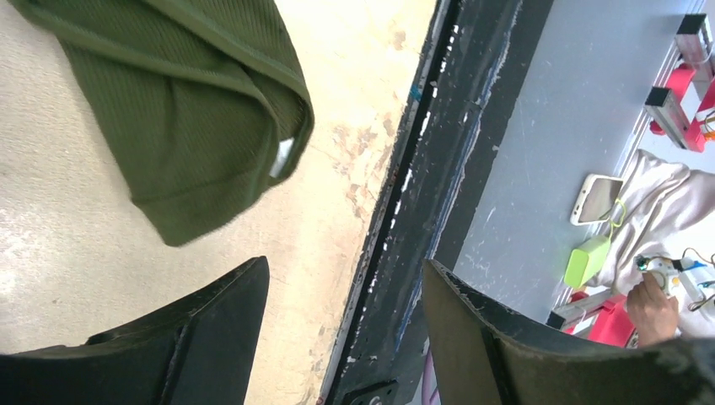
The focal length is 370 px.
| fingertip approach distance the green cloth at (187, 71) | 53 millimetres |
| the green cloth sideways correction | Left 62 millimetres |
